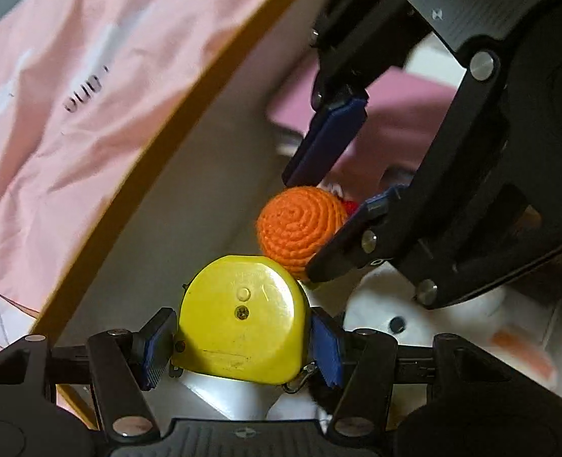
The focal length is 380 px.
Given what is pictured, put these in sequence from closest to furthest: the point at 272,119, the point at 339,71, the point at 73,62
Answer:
the point at 339,71 → the point at 272,119 → the point at 73,62

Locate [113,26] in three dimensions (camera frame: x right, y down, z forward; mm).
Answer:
(-170, -212, 326)

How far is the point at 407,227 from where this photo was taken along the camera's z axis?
0.268 feet

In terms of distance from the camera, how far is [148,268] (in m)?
0.158

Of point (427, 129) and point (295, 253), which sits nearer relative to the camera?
point (295, 253)

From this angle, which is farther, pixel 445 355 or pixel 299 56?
pixel 299 56

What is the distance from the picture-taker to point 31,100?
31.3 cm

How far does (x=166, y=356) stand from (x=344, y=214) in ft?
0.251

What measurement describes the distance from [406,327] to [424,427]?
0.084m

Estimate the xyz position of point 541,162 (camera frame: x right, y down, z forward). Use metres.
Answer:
(0.044, -0.011, 0.052)

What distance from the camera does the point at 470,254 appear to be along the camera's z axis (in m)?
0.073

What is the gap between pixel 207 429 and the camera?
0.194ft

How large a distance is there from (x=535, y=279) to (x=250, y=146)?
0.491ft

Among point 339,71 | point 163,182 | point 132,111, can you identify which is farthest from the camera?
point 132,111

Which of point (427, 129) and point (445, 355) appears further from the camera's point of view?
point (427, 129)

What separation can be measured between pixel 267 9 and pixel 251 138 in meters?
0.063

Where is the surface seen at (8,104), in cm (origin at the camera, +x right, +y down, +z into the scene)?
(-28.2, -13.2, 30.5)

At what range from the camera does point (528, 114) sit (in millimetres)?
54

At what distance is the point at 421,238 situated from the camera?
0.083 meters

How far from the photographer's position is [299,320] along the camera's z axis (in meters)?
0.118

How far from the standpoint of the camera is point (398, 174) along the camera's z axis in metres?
0.154

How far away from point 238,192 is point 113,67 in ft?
0.636

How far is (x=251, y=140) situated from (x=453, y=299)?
0.133 meters
